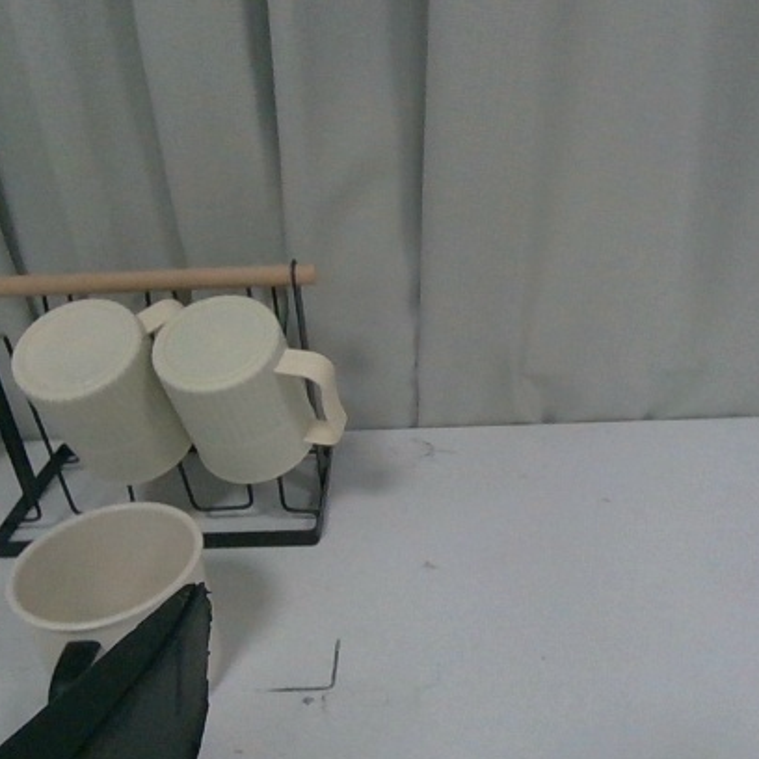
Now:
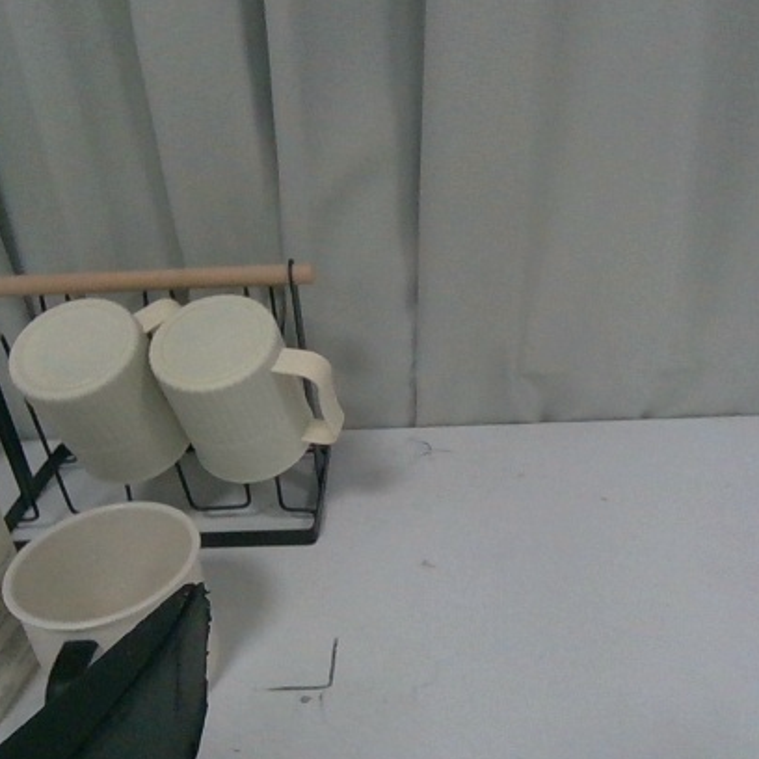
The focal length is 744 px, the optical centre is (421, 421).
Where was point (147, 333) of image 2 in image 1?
[150, 334]
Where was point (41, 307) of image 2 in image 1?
[44, 308]
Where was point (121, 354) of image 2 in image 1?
[124, 355]
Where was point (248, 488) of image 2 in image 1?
[250, 488]
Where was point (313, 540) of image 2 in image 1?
[315, 541]
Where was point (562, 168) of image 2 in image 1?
[565, 169]
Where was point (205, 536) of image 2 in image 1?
[208, 537]
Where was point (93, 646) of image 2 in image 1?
[96, 647]
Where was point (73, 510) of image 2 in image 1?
[75, 511]
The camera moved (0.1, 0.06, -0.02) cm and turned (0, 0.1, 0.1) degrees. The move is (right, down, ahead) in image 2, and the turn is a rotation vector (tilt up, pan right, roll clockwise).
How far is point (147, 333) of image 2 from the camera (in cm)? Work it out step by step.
In image 1: (150, 334)
Lens distortion: small
Without the rotation = (150, 334) rotated by (0, -0.1, -0.1) degrees = (148, 334)
Parallax in x = 148 - 147 = 1 px, too small to triangulate
Estimated depth ≈ 43.7 cm
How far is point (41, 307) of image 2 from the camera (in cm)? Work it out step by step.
In image 1: (44, 308)
Lens distortion: small
Without the rotation = (44, 308) rotated by (0, -0.1, -0.1) degrees = (42, 309)
Parallax in y = 309 - 307 = 2 px, too small to triangulate
Estimated depth ≈ 48.3 cm
